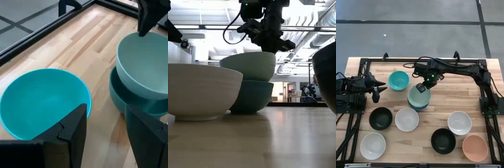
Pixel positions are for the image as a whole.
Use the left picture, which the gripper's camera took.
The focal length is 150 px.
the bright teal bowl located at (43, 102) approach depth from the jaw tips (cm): 19
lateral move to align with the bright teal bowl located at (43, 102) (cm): 12 to the left
